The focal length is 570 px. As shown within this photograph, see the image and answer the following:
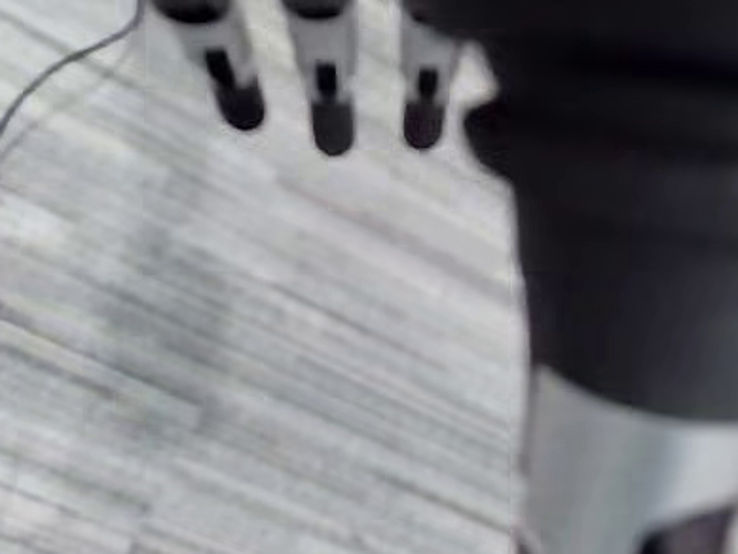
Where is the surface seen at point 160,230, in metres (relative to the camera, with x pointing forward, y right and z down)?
(0.603, -0.212, -0.049)

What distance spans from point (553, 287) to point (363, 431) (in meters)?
0.56

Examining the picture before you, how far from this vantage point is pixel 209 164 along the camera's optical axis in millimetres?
652

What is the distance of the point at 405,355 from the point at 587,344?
59.2 centimetres

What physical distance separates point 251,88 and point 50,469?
1.474 ft

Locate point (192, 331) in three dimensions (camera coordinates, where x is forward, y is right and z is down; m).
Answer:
(0.576, -0.171, 0.052)

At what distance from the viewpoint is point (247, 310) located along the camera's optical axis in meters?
0.60

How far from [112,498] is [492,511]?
14.47 inches

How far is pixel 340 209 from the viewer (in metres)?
0.69

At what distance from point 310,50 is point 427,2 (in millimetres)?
87

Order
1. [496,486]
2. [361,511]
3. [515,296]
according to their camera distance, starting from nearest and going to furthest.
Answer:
[361,511]
[496,486]
[515,296]

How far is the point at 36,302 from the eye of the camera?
539mm

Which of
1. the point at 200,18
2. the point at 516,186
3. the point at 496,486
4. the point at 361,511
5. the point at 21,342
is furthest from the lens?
the point at 496,486

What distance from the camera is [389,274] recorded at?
0.68m

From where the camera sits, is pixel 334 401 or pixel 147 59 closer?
pixel 334 401

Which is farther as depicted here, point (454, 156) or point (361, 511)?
point (454, 156)

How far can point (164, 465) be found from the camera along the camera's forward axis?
52.4 centimetres

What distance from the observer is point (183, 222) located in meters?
0.61

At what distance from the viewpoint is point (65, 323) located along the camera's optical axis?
1.770 ft

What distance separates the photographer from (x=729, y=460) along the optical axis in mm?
62

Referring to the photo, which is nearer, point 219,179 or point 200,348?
point 200,348

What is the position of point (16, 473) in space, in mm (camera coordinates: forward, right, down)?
(487, -281, 156)

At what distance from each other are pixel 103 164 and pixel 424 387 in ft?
1.36
